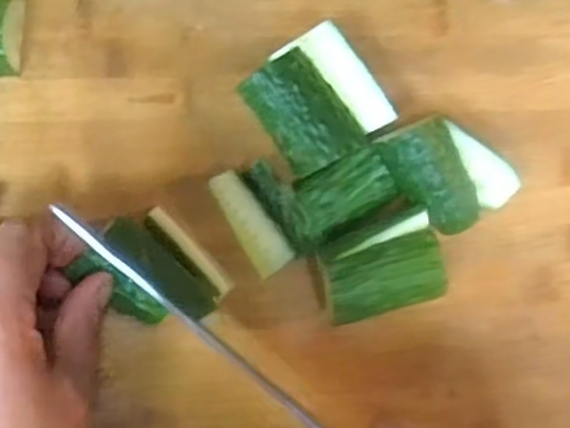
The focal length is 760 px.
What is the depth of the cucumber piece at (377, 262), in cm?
37.2
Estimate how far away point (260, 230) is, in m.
0.369
